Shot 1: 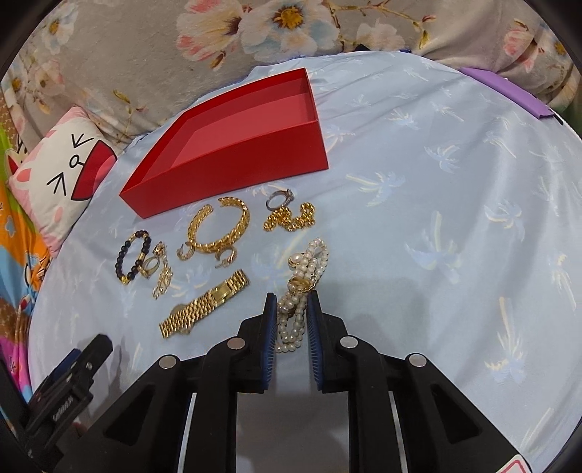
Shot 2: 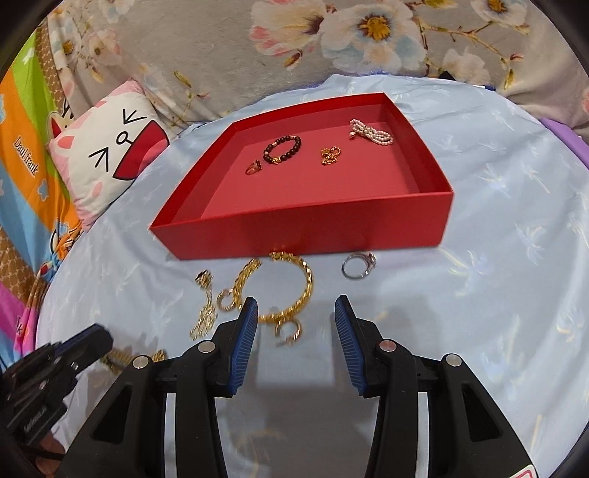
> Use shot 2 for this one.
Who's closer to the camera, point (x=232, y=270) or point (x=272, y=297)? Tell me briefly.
Point (x=272, y=297), I think.
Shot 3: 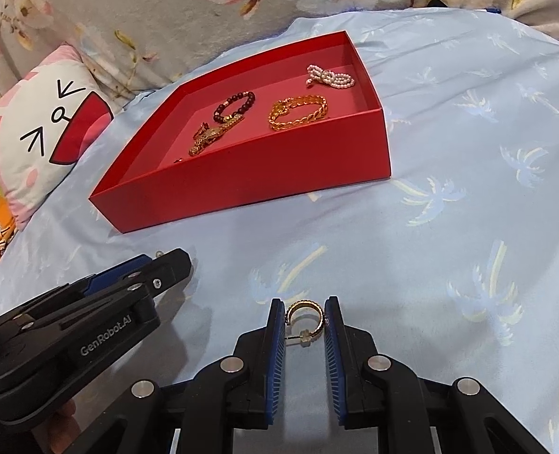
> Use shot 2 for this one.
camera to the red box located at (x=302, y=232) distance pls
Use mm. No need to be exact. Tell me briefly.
It's roughly 154 mm from the lens.
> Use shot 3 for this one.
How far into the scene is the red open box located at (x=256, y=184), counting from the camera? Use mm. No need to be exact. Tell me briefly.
The depth is 193 mm.
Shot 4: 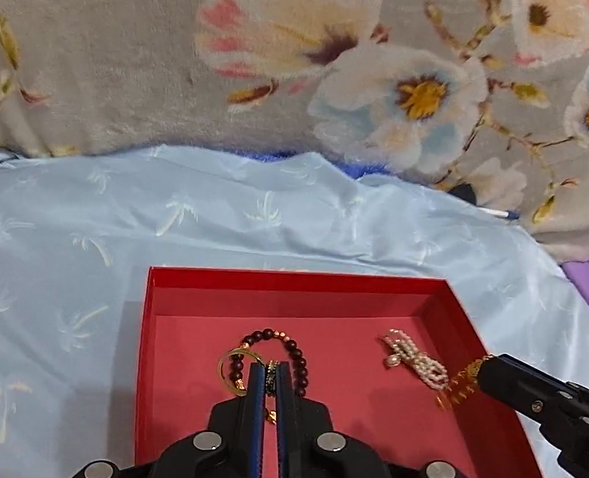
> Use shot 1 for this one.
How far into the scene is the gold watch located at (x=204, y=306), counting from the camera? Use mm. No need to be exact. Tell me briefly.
It's about 145 mm away.
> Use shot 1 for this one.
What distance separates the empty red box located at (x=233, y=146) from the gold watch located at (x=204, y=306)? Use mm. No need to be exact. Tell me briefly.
About 129 mm, straight-line.
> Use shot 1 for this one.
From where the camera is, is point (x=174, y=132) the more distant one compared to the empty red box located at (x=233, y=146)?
Yep
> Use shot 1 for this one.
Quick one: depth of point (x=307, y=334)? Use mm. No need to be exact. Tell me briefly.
Estimated at 117 mm.
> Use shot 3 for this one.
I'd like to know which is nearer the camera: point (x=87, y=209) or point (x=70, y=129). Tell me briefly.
Closer: point (x=87, y=209)
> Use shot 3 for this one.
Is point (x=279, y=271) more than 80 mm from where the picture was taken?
Yep
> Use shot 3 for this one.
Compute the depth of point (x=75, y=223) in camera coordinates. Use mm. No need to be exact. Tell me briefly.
Depth: 325 mm.
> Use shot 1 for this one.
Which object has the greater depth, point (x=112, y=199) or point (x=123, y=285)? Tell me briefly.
Point (x=112, y=199) sits farther back.
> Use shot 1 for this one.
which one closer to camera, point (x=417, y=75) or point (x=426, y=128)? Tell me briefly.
Point (x=426, y=128) is the nearer one.
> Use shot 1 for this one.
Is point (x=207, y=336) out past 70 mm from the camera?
Yep
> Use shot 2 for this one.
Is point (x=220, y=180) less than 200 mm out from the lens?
Nope
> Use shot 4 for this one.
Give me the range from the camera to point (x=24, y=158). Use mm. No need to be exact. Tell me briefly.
351 mm.
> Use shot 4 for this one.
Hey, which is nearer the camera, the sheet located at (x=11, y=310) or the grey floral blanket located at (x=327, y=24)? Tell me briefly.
Looks like the sheet.
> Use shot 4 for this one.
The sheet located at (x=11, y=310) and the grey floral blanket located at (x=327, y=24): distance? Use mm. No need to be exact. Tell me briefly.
approx 386 mm
